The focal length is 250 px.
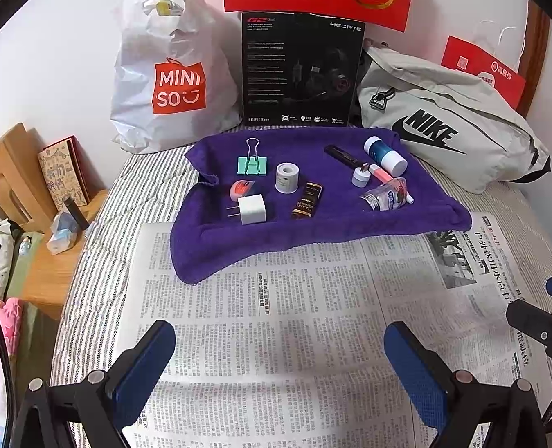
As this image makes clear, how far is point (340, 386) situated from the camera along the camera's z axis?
171mm

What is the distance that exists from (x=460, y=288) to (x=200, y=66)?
0.458 m

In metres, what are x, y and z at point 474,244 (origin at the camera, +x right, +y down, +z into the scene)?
(0.293, 0.021, 0.286)

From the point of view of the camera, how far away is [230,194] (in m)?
0.314

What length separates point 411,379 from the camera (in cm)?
7.1

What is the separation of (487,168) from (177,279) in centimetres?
51.0

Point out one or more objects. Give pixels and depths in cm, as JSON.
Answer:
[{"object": "purple towel", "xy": [243, 246], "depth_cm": 25.8}, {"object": "mint binder clip", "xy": [252, 165], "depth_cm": 35.7}, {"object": "dark little bottle", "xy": [307, 201], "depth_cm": 31.0}, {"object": "white charger plug", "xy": [252, 209], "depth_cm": 28.1}, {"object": "bare newspaper", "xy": [284, 356], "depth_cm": 19.7}, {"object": "tape roll", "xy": [287, 177], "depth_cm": 31.6}]

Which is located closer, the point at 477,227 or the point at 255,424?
the point at 255,424

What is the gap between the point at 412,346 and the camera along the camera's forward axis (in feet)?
0.253

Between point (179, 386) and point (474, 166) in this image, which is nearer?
point (179, 386)

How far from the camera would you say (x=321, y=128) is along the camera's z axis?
0.401 m

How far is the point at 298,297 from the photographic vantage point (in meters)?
0.241

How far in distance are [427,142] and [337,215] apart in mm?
281

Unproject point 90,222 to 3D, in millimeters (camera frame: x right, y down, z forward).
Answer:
(-506, -19, 551)

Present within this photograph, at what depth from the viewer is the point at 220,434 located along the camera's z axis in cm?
14.5

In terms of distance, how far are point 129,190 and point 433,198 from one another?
18.25 inches

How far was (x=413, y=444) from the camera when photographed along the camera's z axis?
5.06 inches

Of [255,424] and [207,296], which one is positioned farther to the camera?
[207,296]
